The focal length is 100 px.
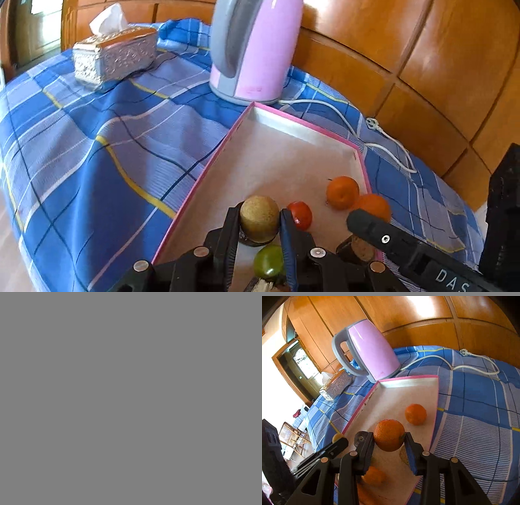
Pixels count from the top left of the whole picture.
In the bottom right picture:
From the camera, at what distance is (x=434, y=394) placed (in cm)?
20.8

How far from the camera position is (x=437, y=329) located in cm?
26.8

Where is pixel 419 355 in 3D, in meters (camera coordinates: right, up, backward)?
(0.139, 0.236, -0.380)

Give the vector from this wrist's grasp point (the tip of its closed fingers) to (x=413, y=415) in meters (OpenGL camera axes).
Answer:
(0.041, 0.025, -0.035)

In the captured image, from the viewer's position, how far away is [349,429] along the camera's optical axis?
228mm

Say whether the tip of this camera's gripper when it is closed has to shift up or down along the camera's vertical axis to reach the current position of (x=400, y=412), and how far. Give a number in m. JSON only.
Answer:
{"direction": "up", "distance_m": 0.028}

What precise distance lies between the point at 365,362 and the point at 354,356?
0.04 metres

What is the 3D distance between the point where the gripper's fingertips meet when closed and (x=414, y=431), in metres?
0.07

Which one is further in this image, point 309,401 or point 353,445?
point 309,401

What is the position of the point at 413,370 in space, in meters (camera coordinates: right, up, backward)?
(0.080, 0.126, -0.304)

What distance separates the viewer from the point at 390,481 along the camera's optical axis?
0.13 metres

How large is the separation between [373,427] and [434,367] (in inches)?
9.46

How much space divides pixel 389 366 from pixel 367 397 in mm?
137

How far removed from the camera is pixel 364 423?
9.58 inches

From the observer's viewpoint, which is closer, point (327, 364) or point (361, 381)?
point (361, 381)

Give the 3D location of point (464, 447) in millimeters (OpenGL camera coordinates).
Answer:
(125, -64, -117)

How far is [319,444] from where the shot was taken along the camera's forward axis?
0.906 ft

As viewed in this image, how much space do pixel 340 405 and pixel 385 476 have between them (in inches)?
13.51

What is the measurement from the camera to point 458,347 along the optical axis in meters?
0.28

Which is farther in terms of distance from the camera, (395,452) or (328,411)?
(328,411)

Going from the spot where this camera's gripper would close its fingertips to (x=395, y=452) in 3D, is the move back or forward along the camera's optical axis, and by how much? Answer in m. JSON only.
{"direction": "forward", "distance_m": 0.032}

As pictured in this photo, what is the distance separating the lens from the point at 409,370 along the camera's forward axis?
0.32 meters

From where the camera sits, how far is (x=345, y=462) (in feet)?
0.21

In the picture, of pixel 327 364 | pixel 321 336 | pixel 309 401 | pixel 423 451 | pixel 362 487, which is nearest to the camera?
pixel 423 451

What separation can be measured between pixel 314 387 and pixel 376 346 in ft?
13.79

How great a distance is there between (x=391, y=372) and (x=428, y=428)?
24.2 cm

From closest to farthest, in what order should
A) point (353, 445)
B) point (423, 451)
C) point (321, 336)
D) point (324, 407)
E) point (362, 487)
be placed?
1. point (423, 451)
2. point (362, 487)
3. point (353, 445)
4. point (324, 407)
5. point (321, 336)
